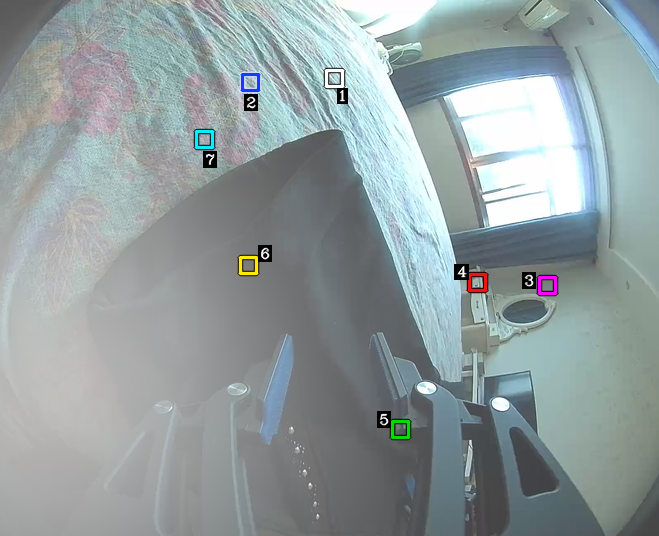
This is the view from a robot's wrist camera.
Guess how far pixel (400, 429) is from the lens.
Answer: 2.4 in.
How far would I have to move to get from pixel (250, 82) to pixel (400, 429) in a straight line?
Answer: 9.5 in.
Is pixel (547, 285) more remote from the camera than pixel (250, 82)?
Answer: Yes.
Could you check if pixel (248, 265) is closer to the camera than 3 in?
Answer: No.
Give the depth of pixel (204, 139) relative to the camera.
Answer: 4.7 in.
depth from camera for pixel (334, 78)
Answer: 13.7 in.
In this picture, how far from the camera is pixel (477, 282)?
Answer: 112.4 in.
